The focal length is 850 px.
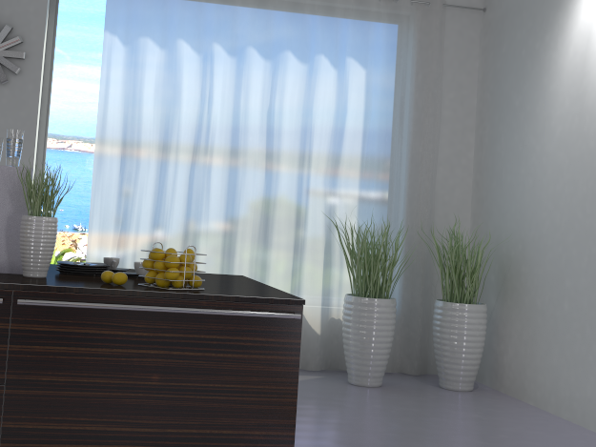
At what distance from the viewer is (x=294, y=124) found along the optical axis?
6.77 metres

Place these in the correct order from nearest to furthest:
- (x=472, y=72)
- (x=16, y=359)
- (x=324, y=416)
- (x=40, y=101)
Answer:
(x=16, y=359) < (x=324, y=416) < (x=40, y=101) < (x=472, y=72)

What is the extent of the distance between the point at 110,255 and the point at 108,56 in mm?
1548

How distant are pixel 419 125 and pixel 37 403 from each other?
4.70 meters

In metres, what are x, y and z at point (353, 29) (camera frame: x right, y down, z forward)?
(0.46, -1.61, 6.95)

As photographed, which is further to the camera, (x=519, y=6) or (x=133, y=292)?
(x=519, y=6)

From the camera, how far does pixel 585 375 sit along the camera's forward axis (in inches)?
220

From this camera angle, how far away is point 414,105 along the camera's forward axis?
7.09 meters

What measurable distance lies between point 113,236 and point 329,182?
177 cm

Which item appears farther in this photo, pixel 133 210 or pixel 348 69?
pixel 348 69

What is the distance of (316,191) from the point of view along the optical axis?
685 cm

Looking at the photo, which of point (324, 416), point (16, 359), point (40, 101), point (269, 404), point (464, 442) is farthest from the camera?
point (40, 101)

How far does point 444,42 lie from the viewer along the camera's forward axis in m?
7.19

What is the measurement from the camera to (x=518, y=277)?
6455 mm

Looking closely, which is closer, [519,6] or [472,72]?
[519,6]

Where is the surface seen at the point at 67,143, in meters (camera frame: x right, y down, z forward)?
(-1.82, -0.63, 6.54)

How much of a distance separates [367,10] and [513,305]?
2.59 m

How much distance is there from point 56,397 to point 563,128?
4173 millimetres

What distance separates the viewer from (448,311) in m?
6.46

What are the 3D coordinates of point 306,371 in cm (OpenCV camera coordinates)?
(6, 117, 682)

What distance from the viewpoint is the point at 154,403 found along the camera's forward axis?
3148mm

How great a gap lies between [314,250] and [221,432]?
3.70 metres

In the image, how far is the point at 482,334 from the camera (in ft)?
21.3
